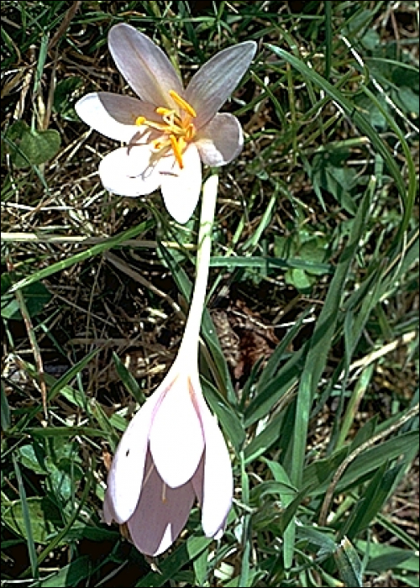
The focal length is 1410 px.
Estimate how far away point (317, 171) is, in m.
0.611
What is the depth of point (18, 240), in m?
0.553
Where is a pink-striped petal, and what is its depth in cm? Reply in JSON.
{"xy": [130, 464], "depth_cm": 46.2}
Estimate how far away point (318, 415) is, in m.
0.634
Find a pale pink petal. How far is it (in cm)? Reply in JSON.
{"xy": [214, 475], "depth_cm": 46.3}
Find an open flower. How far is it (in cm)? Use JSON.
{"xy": [166, 121], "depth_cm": 50.7}
